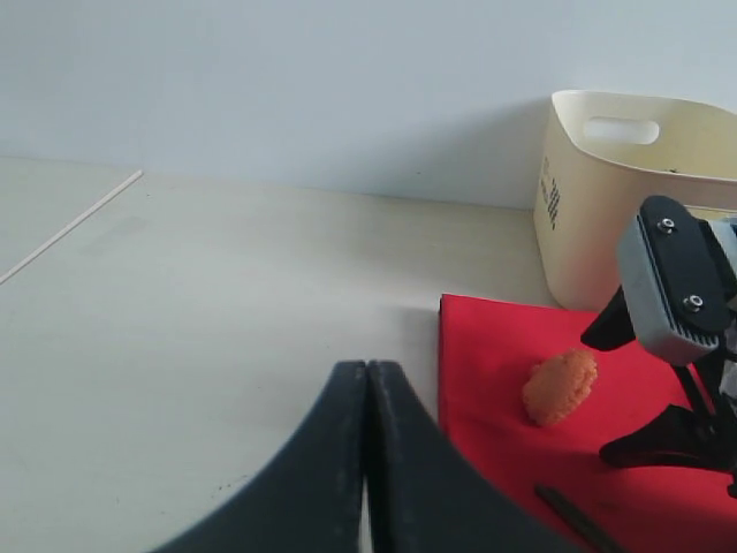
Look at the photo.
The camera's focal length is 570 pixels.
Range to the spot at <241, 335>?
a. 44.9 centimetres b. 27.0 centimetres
a
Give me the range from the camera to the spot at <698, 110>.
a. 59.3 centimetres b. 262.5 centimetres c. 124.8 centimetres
a
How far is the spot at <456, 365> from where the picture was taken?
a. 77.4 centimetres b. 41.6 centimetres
b
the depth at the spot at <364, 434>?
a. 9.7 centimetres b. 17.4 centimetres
a
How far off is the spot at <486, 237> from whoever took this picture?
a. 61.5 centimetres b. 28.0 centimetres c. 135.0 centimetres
a
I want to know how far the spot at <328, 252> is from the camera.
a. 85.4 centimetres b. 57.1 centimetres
b
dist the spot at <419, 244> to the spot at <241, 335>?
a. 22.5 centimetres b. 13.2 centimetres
a
